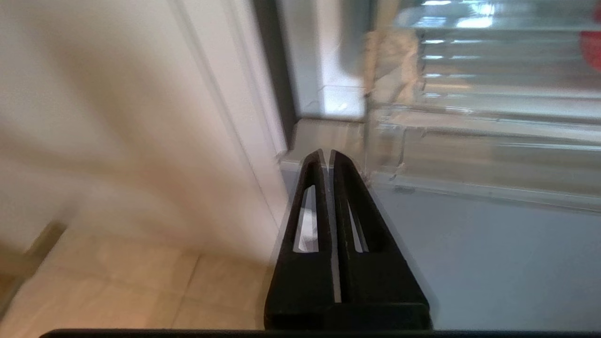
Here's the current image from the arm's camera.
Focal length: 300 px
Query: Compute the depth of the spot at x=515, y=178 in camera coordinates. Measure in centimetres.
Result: 28.4
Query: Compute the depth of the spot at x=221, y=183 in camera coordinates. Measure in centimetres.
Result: 54.9
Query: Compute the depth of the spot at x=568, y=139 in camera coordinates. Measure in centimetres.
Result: 28.3
